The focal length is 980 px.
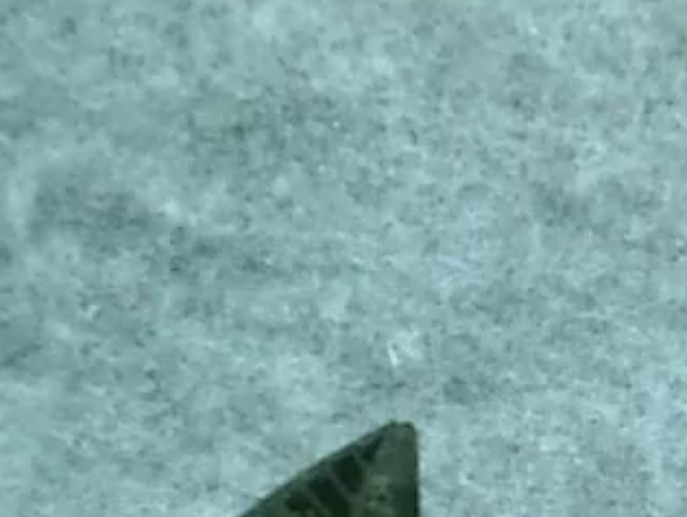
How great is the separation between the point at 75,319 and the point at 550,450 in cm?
6.5

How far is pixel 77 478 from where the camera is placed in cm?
13.5

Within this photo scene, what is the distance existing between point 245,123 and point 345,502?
5.1 centimetres

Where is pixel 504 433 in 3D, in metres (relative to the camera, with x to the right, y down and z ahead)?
(0.022, 0.024, 0.134)

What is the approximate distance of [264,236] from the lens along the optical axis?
5.17 inches

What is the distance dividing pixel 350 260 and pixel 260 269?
0.012m

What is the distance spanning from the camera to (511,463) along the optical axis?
0.134 meters

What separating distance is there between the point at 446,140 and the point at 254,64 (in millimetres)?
26

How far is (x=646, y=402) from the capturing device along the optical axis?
133 mm

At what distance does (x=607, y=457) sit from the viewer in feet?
0.441

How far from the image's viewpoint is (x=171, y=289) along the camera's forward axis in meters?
0.133

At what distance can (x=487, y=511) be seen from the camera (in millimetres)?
135

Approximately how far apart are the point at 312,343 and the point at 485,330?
23 mm

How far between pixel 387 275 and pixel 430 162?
16mm

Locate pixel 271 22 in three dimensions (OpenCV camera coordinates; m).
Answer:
(-0.009, -0.030, 0.129)

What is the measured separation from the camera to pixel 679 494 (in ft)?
0.442

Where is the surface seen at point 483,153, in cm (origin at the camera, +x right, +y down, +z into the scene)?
(1.8, -1.4, 13.0)

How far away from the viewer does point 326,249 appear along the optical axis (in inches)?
5.17
